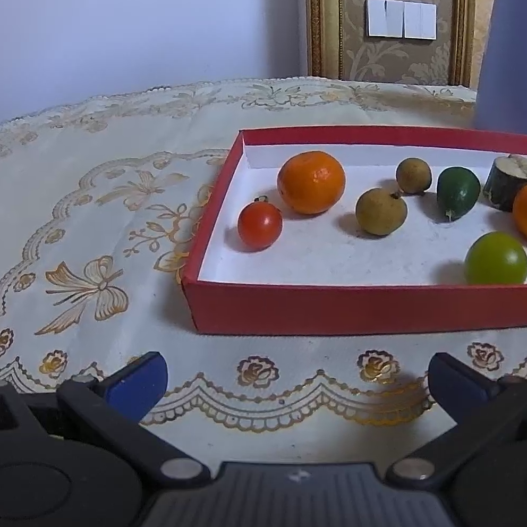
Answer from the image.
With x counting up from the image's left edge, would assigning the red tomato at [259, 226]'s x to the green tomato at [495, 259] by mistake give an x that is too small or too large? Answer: too small
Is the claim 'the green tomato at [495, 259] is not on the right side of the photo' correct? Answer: no
